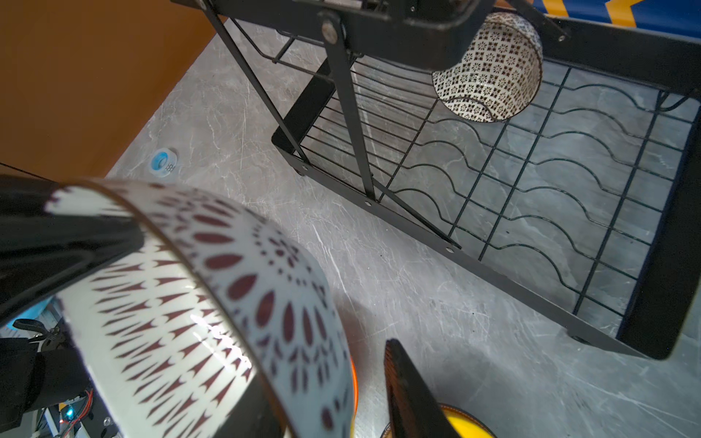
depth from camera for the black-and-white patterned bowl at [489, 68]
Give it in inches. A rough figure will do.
Looks like 12 inches.
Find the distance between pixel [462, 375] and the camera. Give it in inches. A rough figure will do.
Approximately 10 inches.
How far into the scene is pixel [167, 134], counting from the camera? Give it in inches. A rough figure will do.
About 19 inches.
